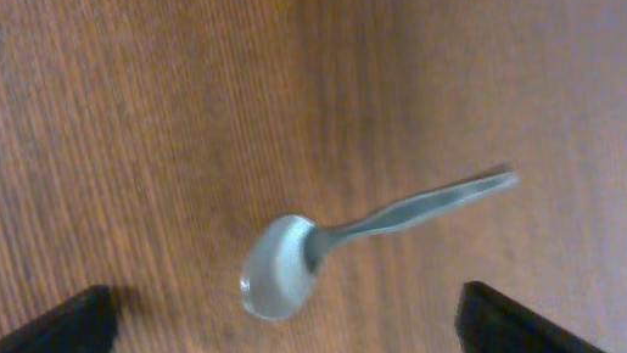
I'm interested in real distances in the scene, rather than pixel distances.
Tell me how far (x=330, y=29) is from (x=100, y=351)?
0.118m

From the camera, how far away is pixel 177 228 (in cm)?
10.9

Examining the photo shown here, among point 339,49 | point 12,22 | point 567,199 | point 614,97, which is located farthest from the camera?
point 614,97

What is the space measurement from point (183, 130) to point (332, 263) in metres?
0.066

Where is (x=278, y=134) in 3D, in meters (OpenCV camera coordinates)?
(-0.012, -0.014, 0.127)

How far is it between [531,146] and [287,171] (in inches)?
5.31

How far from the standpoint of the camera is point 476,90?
0.178 m

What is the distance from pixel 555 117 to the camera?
8.30 inches

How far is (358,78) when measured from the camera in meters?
0.144

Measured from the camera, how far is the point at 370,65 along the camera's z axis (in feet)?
0.485

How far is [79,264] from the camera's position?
0.096 m

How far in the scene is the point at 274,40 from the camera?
0.418 ft

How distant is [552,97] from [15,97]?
230mm

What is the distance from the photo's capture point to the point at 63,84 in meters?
0.096

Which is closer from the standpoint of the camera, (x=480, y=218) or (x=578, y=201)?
(x=480, y=218)

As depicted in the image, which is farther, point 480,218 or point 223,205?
point 480,218

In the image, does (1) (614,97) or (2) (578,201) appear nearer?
(2) (578,201)

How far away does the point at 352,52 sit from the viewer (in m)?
0.144

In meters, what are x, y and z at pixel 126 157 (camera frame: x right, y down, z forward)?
(-0.050, -0.005, 0.103)

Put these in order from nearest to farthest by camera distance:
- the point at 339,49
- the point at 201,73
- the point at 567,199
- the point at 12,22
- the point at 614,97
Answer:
the point at 12,22, the point at 201,73, the point at 339,49, the point at 567,199, the point at 614,97

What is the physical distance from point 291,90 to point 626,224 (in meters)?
0.232

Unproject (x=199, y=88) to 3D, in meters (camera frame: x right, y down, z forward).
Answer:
(-0.034, -0.026, 0.114)

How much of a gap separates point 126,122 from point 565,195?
21.3 cm
